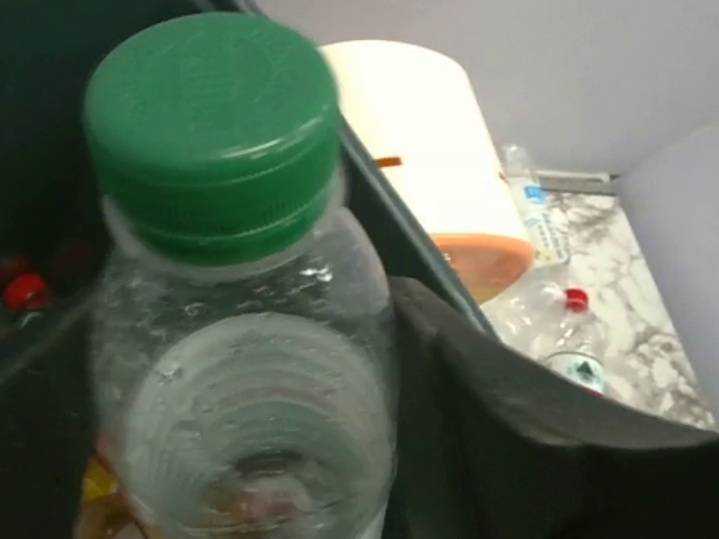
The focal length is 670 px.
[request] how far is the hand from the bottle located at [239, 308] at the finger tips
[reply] approximately 4.0 cm
